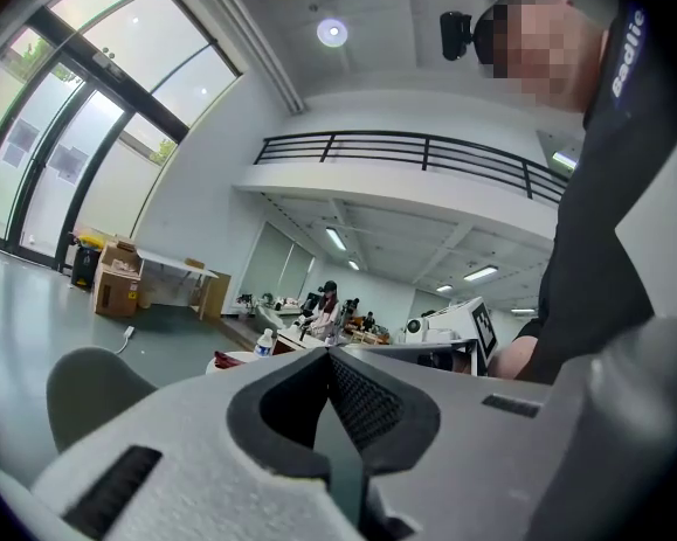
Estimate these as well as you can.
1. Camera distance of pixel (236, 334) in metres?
2.75m
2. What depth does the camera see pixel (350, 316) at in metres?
6.12m
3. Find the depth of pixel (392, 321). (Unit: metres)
5.84m
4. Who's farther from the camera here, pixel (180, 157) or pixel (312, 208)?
pixel (312, 208)
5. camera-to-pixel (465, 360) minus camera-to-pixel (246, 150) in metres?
-2.63m
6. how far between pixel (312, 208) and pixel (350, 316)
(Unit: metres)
4.00m
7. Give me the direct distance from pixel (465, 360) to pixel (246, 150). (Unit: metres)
4.09m
